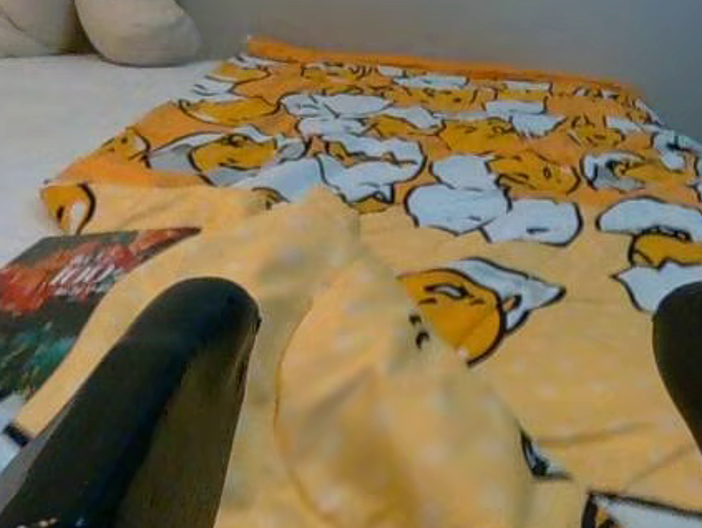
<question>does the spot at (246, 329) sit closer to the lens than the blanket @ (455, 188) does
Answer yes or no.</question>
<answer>Yes.</answer>
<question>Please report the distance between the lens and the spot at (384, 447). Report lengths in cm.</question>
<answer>29.8 centimetres.</answer>
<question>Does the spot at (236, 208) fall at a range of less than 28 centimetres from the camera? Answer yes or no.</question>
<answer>No.</answer>
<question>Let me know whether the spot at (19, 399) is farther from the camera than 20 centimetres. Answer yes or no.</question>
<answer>Yes.</answer>
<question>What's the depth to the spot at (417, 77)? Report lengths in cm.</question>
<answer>123.4 centimetres.</answer>
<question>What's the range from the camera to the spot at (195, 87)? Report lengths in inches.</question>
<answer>42.0 inches.</answer>
